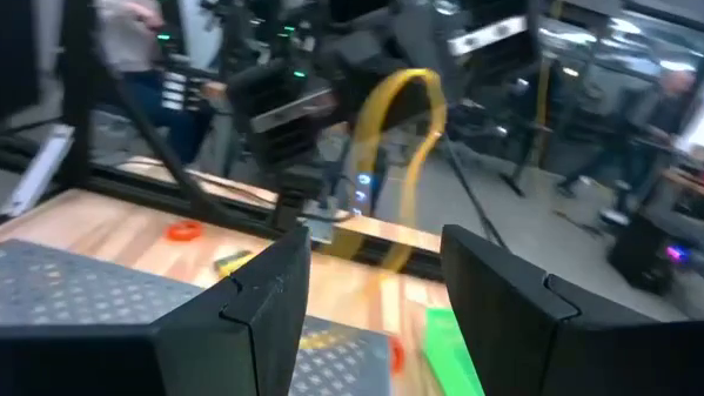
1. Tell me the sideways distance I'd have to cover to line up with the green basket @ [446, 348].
Right 104 millimetres.
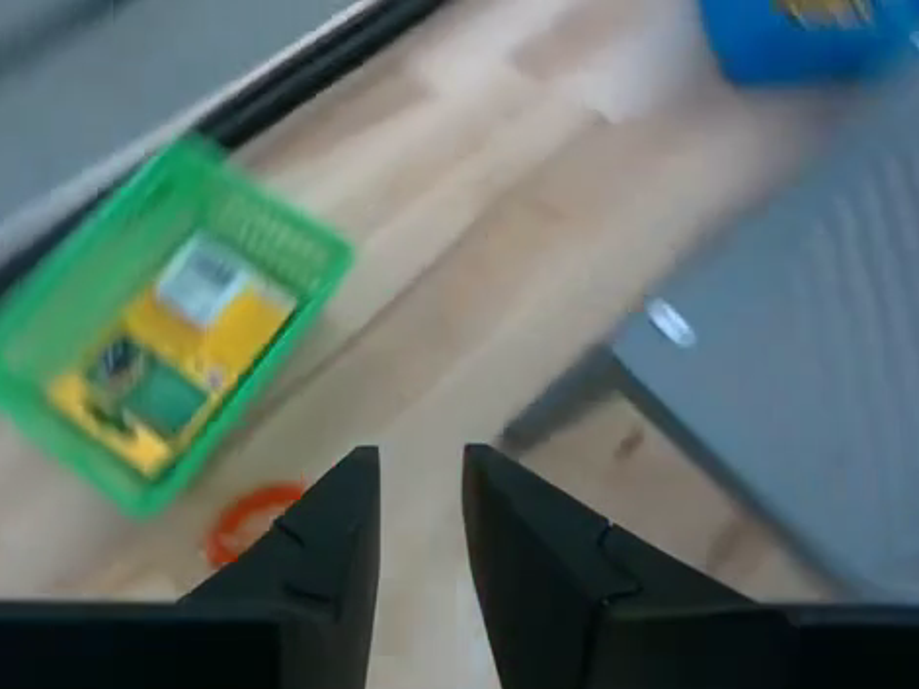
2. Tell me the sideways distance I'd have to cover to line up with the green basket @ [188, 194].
Left 101 millimetres.
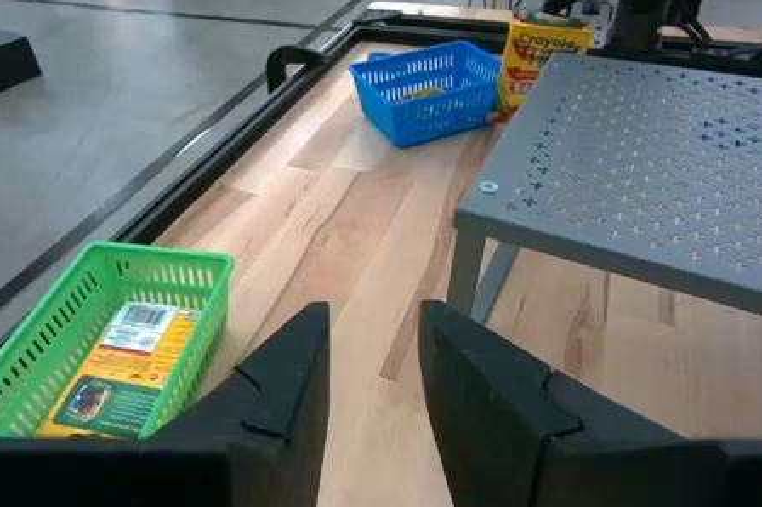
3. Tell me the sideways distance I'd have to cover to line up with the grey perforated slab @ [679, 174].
Right 173 millimetres.
